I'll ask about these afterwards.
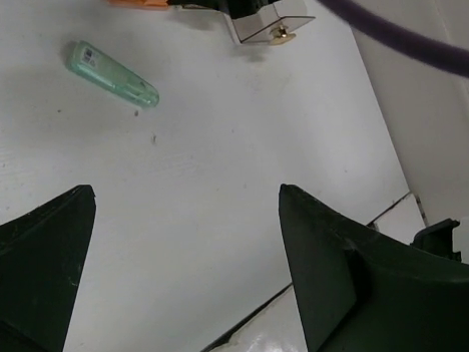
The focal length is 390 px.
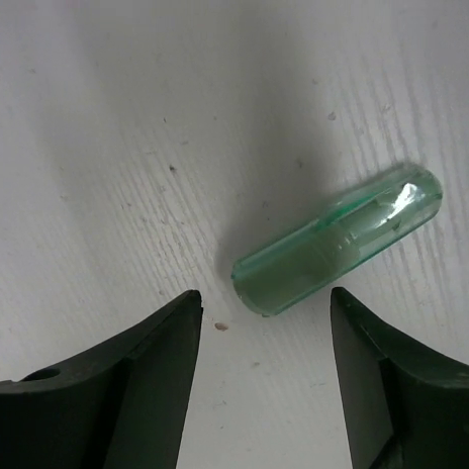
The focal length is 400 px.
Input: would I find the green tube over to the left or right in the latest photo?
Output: right
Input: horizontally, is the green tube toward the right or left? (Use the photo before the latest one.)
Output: left
